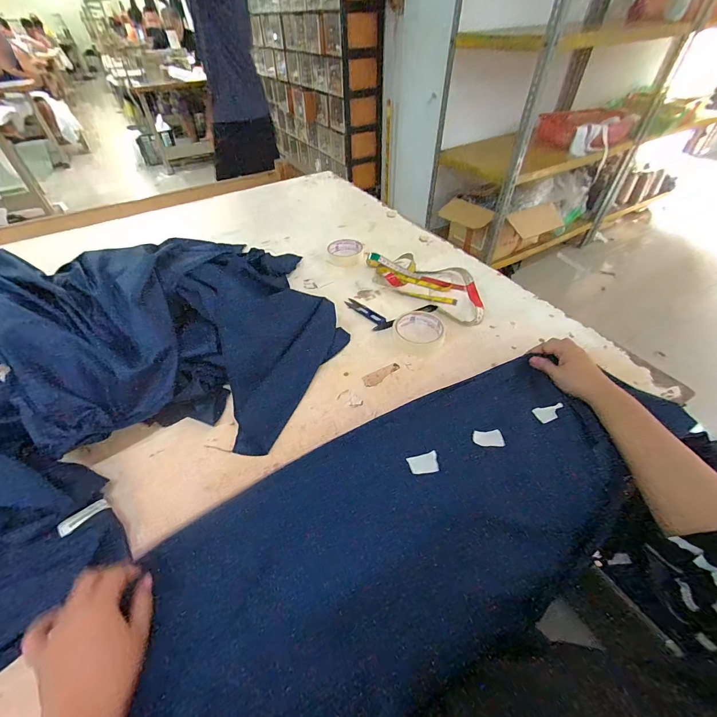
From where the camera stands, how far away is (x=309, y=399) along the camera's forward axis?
504mm

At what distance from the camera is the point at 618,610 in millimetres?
322

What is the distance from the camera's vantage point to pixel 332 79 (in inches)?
78.78

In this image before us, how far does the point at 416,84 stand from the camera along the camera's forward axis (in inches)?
69.01

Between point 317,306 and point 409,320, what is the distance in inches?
6.75

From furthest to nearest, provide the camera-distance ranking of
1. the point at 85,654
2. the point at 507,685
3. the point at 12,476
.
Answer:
1. the point at 12,476
2. the point at 507,685
3. the point at 85,654

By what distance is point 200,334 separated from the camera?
0.48m

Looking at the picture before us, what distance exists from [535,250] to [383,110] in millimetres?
1236

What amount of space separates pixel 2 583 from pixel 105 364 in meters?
0.24

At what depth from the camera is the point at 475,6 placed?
4.691 ft

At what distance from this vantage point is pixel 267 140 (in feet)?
5.40

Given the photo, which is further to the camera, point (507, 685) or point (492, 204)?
point (492, 204)

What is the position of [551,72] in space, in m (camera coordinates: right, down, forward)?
(1.120, -1.658, 1.934)

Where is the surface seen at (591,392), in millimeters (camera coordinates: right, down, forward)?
(309, 45, 443)

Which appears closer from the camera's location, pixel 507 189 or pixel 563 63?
pixel 507 189

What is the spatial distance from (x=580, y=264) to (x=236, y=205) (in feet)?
6.45

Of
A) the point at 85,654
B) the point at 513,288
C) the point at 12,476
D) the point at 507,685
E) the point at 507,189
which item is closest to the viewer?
the point at 85,654

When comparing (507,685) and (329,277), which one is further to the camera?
(329,277)

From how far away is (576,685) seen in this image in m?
0.31

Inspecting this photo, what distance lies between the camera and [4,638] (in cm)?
31.3

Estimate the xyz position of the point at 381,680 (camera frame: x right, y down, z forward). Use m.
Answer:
(0.023, 0.332, 0.344)

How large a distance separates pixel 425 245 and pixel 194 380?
62.6 cm

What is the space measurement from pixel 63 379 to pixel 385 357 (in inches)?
17.02
